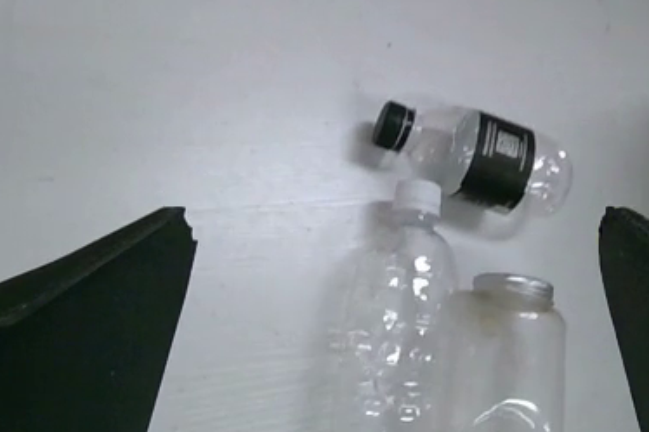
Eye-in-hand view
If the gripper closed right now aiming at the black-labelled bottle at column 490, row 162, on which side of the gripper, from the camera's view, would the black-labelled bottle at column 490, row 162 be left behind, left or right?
right
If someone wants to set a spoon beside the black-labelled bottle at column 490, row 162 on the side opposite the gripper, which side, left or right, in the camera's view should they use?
right
